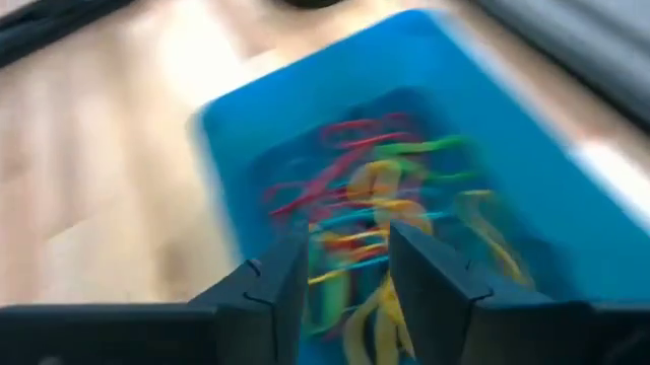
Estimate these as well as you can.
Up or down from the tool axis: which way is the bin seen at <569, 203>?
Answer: down
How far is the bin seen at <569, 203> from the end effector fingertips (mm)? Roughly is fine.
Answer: 154 millimetres
